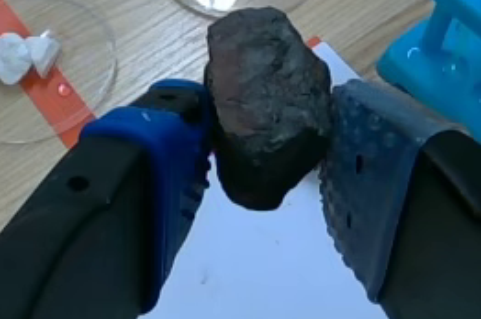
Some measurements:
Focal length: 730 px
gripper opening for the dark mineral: 2.2 cm
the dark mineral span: 3.6 cm
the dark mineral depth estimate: 13.1 cm
